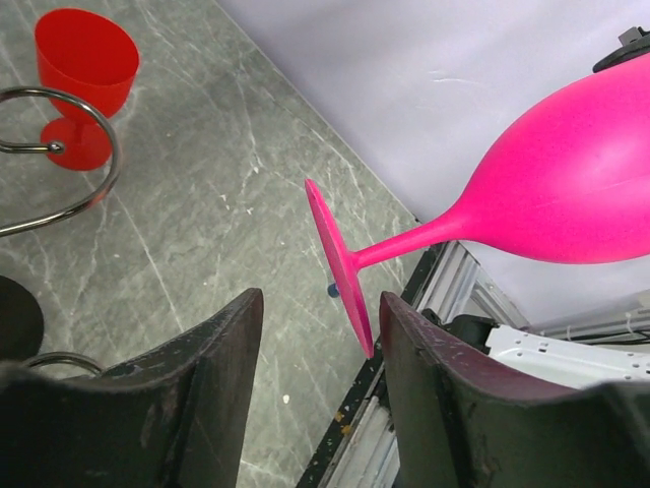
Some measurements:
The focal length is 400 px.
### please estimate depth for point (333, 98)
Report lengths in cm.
74.6

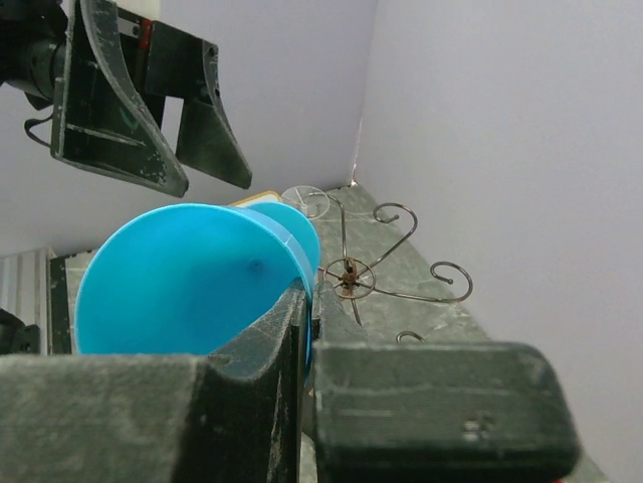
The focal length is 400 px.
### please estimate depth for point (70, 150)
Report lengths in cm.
24.2

